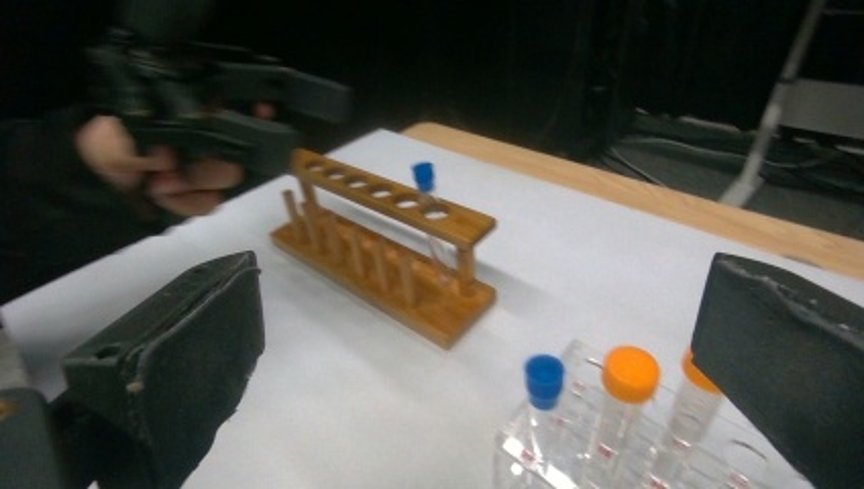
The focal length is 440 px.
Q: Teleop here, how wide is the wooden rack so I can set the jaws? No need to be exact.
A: 102 millimeters
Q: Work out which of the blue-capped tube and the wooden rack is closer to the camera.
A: The blue-capped tube
